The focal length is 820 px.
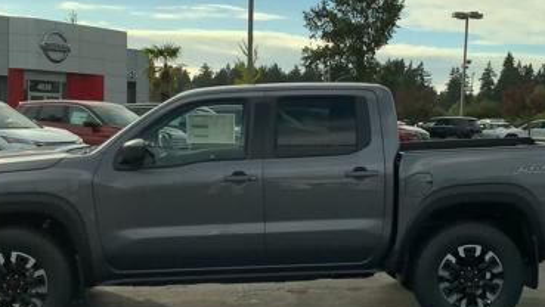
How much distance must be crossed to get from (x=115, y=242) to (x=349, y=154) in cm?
188

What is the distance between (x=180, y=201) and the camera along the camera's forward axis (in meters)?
6.14

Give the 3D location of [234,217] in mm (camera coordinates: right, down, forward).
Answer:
(-288, 482, 6180)

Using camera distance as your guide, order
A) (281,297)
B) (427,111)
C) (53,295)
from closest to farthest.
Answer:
(53,295) < (281,297) < (427,111)

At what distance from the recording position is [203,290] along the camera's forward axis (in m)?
7.91

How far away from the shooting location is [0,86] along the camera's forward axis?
39140mm

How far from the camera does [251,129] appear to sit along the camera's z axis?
6329 millimetres

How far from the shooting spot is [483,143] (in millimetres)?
6981

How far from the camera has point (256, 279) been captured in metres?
6.34

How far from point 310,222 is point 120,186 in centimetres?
145

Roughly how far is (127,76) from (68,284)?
4290 cm

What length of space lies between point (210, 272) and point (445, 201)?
1869 millimetres

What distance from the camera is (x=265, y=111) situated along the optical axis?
6376 mm

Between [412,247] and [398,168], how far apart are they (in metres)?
0.64

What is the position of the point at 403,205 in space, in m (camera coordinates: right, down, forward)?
(1.00, 0.40, 6.27)

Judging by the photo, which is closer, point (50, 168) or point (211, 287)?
point (50, 168)

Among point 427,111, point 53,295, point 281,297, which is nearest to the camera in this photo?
point 53,295

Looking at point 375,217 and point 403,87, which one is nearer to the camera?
point 375,217

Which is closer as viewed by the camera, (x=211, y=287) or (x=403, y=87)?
(x=211, y=287)

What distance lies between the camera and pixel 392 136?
6388mm

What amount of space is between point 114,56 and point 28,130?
30044mm

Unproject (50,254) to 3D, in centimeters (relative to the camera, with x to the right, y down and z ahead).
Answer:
(-164, 75, 612)

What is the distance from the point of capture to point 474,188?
20.6ft
